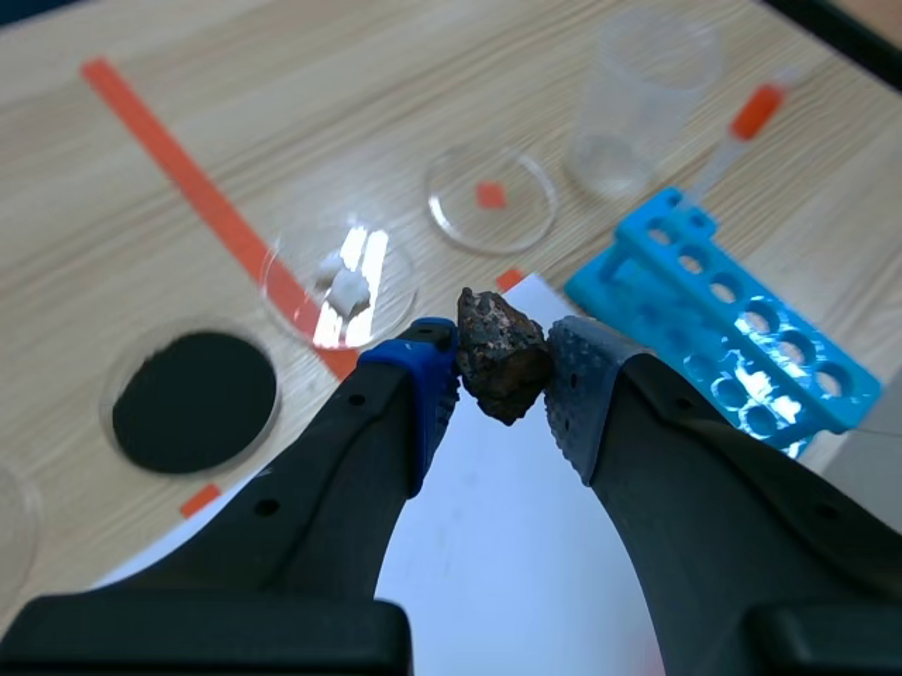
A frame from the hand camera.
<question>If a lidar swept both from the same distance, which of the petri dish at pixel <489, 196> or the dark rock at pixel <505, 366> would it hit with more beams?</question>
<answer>the petri dish</answer>
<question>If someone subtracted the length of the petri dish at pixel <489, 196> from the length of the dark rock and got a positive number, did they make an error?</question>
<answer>yes</answer>
